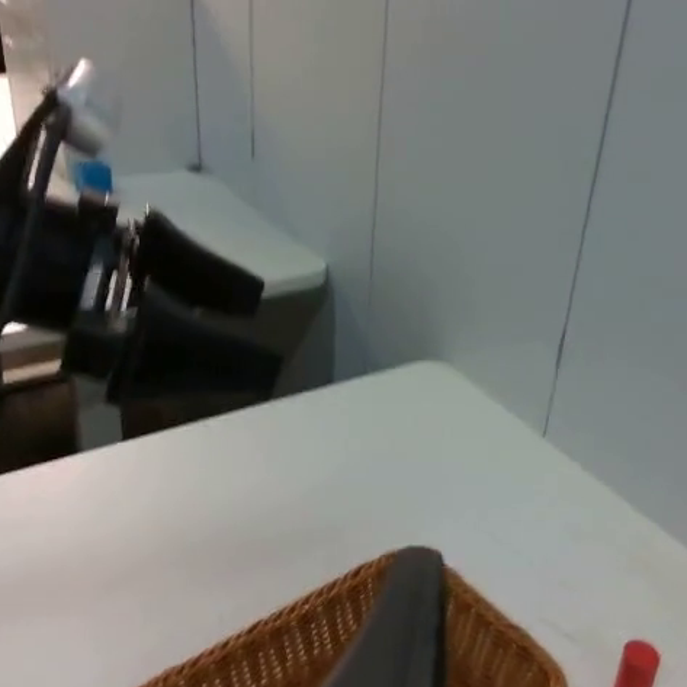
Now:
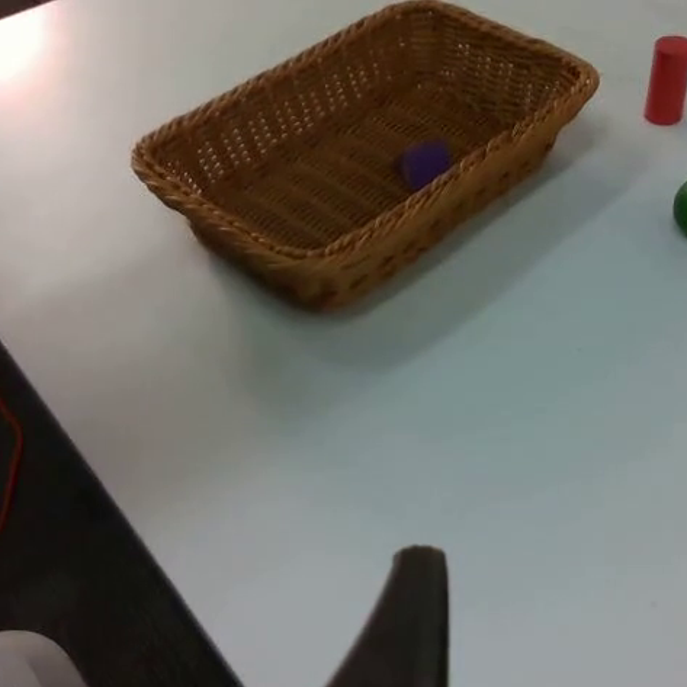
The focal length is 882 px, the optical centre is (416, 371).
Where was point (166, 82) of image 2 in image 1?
[167, 576]
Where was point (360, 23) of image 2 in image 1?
[356, 572]
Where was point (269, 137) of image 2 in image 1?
[249, 684]
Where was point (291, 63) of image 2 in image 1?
[285, 613]
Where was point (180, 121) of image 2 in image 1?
[168, 676]
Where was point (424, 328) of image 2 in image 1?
out of view
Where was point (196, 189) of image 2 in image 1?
out of view
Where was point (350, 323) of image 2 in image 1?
out of view
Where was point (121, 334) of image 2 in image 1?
out of view
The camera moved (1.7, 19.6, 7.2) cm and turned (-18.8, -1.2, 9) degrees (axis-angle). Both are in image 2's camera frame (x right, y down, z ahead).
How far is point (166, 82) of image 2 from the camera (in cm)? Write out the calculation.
Match in image 1: (167, 576)
Lens distortion: small
Corrected for the turn = (167, 576) rotated by (18.8, 1.2, -9) degrees = (205, 317)
Disparity in y = 317 − 82 = 235 px
Pixels from centre = 317 − 371 = -54 px
Depth = (focal length × move down − pixels from centre × move ahead) / disparity = (882 × 19.6 − (-54) × 7.2) / 235 = (17287.2 − (-388.8)) / 235 = 17676 / 235 = 75.2 cm
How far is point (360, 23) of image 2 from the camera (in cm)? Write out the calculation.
Match in image 1: (356, 572)
Lens distortion: small
Corrected for the turn = (356, 572) rotated by (18.8, 1.2, -9) degrees = (385, 285)
Disparity in y = 285 − 23 = 262 px
Pixels from centre = 285 − 371 = -86 px
Depth = (focal length × move down − pixels from centre × move ahead) / disparity = (882 × 19.6 − (-86) × 7.2) / 262 = (17287.2 − (-619.2)) / 262 = 17906.4 / 262 = 68.3 cm
